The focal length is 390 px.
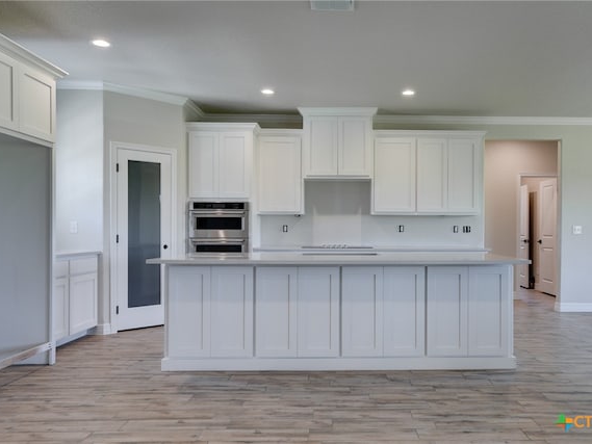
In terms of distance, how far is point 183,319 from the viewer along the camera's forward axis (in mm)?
3107

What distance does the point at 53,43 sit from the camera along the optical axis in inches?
132

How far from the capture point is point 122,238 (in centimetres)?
438

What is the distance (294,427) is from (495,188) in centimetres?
575

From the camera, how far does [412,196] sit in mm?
5107

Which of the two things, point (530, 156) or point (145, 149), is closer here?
point (145, 149)

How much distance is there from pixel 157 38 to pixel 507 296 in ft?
11.5

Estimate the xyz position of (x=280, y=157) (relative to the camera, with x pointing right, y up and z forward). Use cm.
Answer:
(-20, 85, 514)

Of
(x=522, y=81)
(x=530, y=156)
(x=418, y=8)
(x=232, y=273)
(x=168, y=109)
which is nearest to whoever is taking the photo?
(x=418, y=8)

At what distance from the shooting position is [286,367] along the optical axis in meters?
3.09

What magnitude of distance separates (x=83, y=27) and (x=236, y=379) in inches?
115

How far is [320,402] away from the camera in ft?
8.33

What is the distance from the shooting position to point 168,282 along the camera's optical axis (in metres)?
3.11

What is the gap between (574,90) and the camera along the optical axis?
422cm

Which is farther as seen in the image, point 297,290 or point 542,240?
point 542,240

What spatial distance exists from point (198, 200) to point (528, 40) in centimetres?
378

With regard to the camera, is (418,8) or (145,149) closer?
(418,8)

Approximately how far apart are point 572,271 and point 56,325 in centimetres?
629

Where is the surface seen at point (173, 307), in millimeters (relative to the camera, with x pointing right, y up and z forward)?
(-960, -669, 3103)

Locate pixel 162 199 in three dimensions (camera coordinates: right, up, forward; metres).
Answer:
(-1.55, 0.27, 4.62)

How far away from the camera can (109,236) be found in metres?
4.30

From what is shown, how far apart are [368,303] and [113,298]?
287cm

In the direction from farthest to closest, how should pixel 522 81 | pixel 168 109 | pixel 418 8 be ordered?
pixel 168 109 > pixel 522 81 > pixel 418 8
